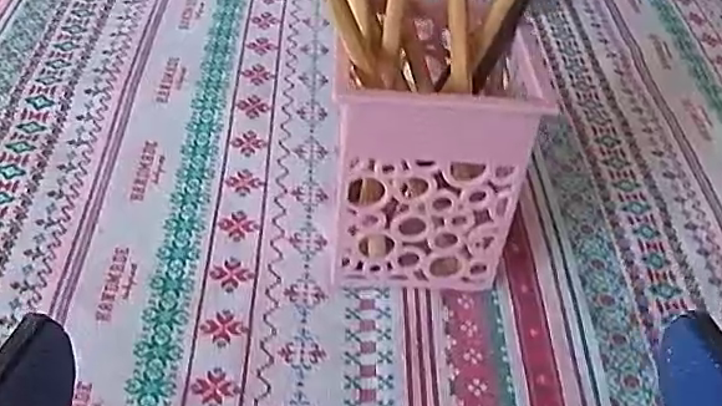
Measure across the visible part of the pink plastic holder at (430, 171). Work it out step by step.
Real span ≈ 6.9 cm
Edges: (340, 161), (529, 163)
Span in pixels = √((529 − 340)² + (163 − 161)²) = 189 px
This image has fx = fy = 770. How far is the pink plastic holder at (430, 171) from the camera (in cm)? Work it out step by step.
Depth = focal length × real span ÷ span in pixels = 770 × 6.9 ÷ 189 = 28.1 cm
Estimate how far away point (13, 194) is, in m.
0.337
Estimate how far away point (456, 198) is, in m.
0.288
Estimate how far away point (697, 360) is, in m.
0.101
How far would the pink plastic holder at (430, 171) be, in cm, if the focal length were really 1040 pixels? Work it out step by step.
Depth = focal length × real span ÷ span in pixels = 1040 × 6.9 ÷ 189 = 38.0 cm
